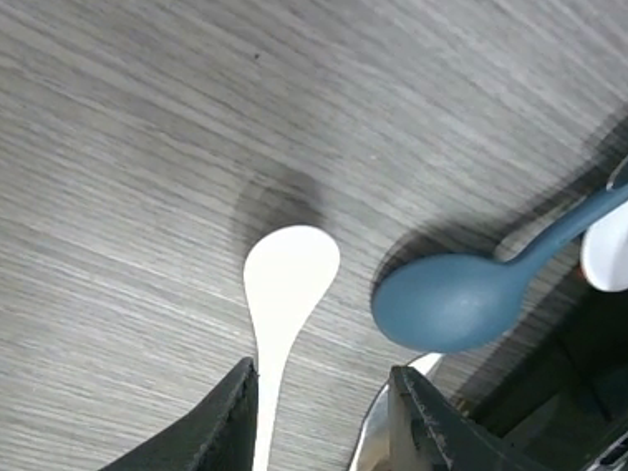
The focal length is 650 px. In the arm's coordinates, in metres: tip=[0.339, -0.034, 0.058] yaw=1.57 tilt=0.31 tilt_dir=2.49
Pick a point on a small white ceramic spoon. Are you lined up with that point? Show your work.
Small white ceramic spoon: pixel (292, 267)
Going straight down, the gripper lands at: (303, 284)
Offset right in the picture ≈ -0.003 m
Offset up in the picture ≈ 0.007 m
Picture right, in the arm's axes = (cos(yaw), sin(yaw)) = (cos(1.57), sin(1.57)) = (0.001, 1.000)
Picture up, in the arm's axes = (-sin(yaw), cos(yaw)) = (-1.000, 0.001)
Move = offset right * picture right + offset up * picture up = -0.003 * (0.001, 1.000) + 0.007 * (-1.000, 0.001) = (-0.007, -0.003) m
New position = tip + move = (0.339, -0.034) + (-0.007, -0.003) = (0.332, -0.037) m
Distance to move = sqrt((-0.007)^2 + (-0.003)^2) = 0.008 m
Lined up (within 0.02 m)? 0.008 < 0.02, so yes
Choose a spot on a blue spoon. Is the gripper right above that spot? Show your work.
Blue spoon: pixel (449, 301)
Going straight down, the gripper lands at: (303, 284)
Offset right in the picture ≈ 0.042 m
Offset up in the picture ≈ -0.008 m
Picture right, in the arm's axes = (cos(yaw), sin(yaw)) = (cos(1.57), sin(1.57)) = (0.001, 1.000)
Picture up, in the arm's axes = (-sin(yaw), cos(yaw)) = (-1.000, 0.001)
Move = offset right * picture right + offset up * picture up = 0.042 * (0.001, 1.000) + (-0.008) * (-1.000, 0.001) = (0.008, 0.042) m
New position = tip + move = (0.339, -0.034) + (0.008, 0.042) = (0.347, 0.008) m
Distance to move = sqrt(0.008^2 + 0.042^2) = 0.043 m
Lined up (within 0.02 m)? 0.043 >= 0.02, so no
